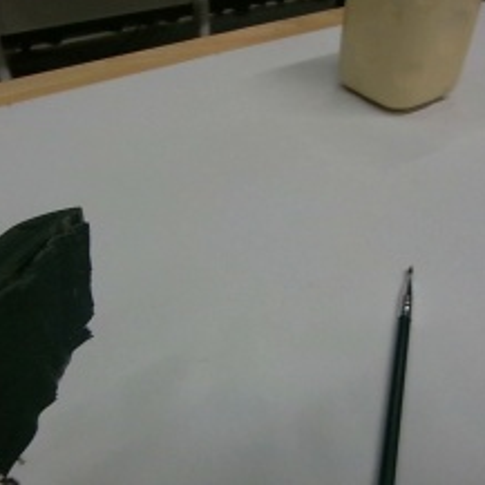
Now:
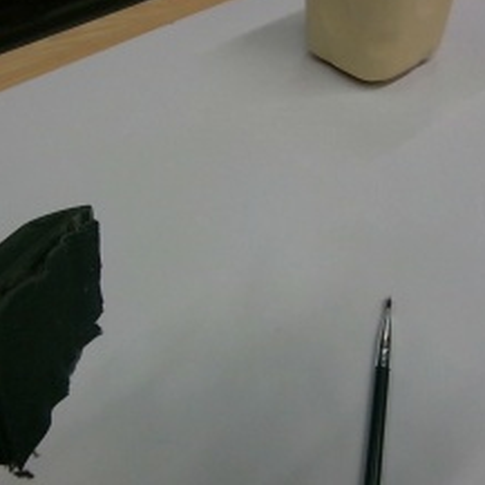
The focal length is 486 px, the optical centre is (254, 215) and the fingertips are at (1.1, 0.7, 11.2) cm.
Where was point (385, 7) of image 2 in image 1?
[412, 41]
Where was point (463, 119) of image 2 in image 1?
[477, 144]
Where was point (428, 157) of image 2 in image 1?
[444, 170]
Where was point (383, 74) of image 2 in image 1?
[406, 103]
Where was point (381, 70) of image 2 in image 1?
[404, 98]
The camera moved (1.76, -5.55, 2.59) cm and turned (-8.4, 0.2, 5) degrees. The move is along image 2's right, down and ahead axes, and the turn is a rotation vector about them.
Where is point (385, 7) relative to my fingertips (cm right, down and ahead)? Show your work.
In image 1: (412, 41)
Lens distortion: small
Corrected for the turn = (412, 41) rotated by (8.4, -0.2, -5) degrees = (401, -59)
Shift in y = -59 - 7 = -66 px
Pixels from centre = -59 - 215 = -274 px
Depth = (focal length · move down - pixels from centre · move ahead) / shift = (486 · (-5.55) - (-274) · 2.59) / (-66) = (-2697.3 - (-709.66)) / (-66) = -1987.64 / (-66) = 30.1 cm
Right of the camera = (x - centre x) · depth / focal length = (385 - 254) · 30.1 / 486 = 8.1 cm
Down from the camera = (y - centre y) · depth / focal length = (7 - 215) · 30.1 / 486 = -12.9 cm
Offset = (right, down, depth) - fingertips = (8.1, -12.9, 30.1) - (1.1, 0.7, 11.2) = (7.0, -13.6, 18.9) cm
If I closed now, would that point be between the fingertips? no
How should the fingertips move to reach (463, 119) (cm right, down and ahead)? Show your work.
In image 1: (477, 144)
Lens distortion: small
Corrected for the turn = (477, 144) rotated by (8.4, -0.2, -5) degrees = (473, 49)
Shift in y = 49 - 119 = -70 px
Pixels from centre = 49 - 215 = -166 px
Depth = (focal length · move down - pixels from centre · move ahead) / shift = (486 · (-5.55) - (-166) · 2.59) / (-70) = (-2697.3 - (-429.94)) / (-70) = -2267.36 / (-70) = 32.4 cm
Right of the camera = (x - centre x) · depth / focal length = (463 - 254) · 32.4 / 486 = 13.9 cm
Down from the camera = (y - centre y) · depth / focal length = (119 - 215) · 32.4 / 486 = -6.4 cm
Offset = (right, down, depth) - fingertips = (13.9, -6.4, 32.4) - (1.1, 0.7, 11.2) = (12.8, -7.1, 21.2) cm
If I closed now, would that point be between the fingertips? no
